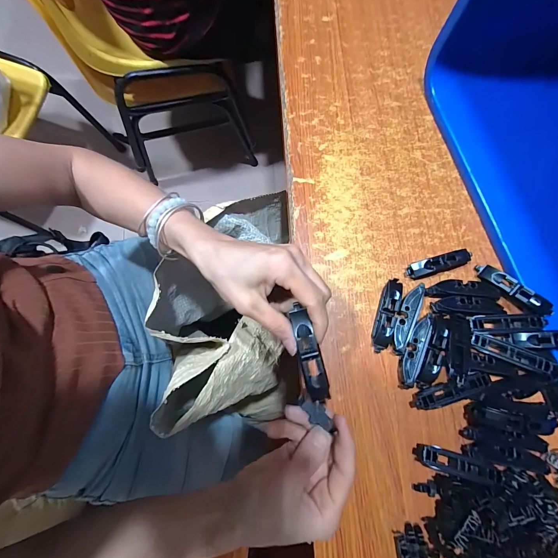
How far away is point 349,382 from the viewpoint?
0.316m

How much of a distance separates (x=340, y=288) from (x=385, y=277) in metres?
0.056

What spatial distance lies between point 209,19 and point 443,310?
25.58 inches

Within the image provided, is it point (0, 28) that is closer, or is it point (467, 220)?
point (467, 220)

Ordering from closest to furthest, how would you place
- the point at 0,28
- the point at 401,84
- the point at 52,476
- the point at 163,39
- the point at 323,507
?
the point at 323,507
the point at 52,476
the point at 401,84
the point at 163,39
the point at 0,28

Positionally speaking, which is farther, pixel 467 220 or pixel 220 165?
pixel 220 165

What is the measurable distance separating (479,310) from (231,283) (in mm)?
273

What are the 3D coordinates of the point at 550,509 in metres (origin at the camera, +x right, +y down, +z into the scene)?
(0.259, 0.220, 0.280)

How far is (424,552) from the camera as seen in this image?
27.8 cm

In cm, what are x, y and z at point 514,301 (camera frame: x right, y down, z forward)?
(26.5, 2.5, 32.5)

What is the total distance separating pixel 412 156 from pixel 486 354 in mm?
252

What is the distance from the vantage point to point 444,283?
322 millimetres

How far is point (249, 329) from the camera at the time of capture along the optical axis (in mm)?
360

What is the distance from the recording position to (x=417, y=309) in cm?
31.6

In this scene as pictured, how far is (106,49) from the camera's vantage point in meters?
0.590

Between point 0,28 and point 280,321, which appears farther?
point 0,28

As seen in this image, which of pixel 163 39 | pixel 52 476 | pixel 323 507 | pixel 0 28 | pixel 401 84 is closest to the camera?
pixel 323 507

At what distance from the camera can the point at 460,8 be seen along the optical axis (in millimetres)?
315

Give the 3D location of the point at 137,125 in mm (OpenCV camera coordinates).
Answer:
(-354, -387, 743)

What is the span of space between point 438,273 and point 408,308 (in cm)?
6.4

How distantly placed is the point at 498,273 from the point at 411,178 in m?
0.150

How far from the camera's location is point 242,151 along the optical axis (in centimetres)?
99.8

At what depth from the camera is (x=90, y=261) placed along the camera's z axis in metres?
0.420
